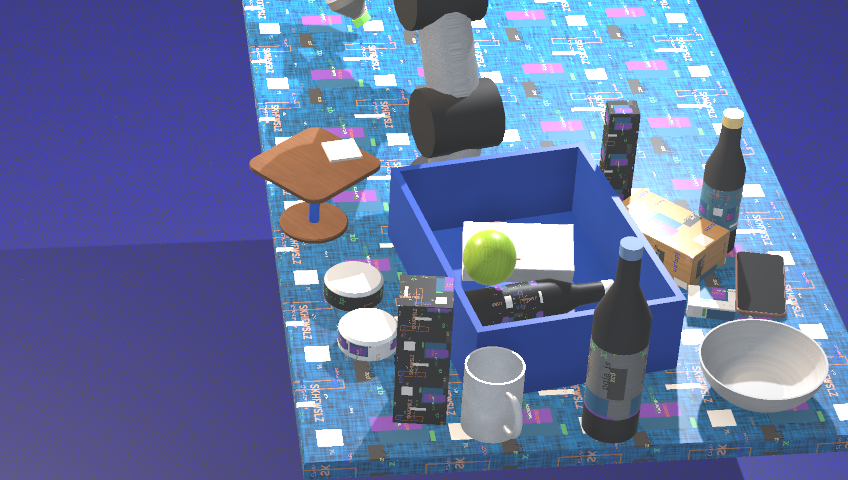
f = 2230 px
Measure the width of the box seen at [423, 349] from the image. 0.07 m.
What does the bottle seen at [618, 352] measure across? 0.07 m.
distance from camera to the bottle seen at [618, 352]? 2.88 m.
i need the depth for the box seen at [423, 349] 2.91 m.
